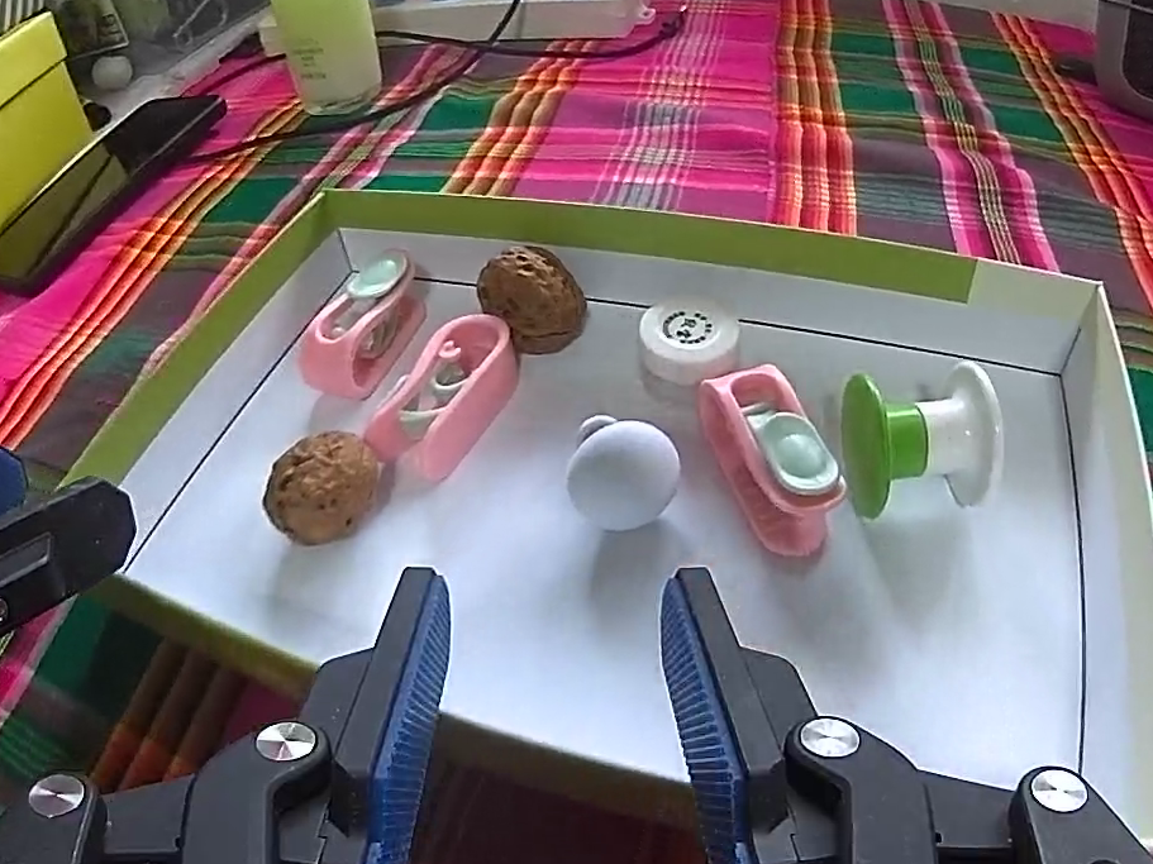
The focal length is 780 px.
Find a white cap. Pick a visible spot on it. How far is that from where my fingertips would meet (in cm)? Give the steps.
Where the fingertips would meet: at (552, 613), depth ~ 12.9 cm
White cap: at (682, 339), depth ~ 19.7 cm
Forward = object depth - fingertip depth = 19.7 - 12.9 = 6.8 cm
Right of the fingertips ~ 3.4 cm
Down from the fingertips ~ -5.1 cm
Distance = sqrt(forward**2 + right**2 + down**2) = sqrt(6.8**2 + 3.4**2 + (-5.1)**2) = 9.2 cm
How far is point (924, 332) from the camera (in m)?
0.20
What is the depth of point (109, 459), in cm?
17.7
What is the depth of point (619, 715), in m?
0.15
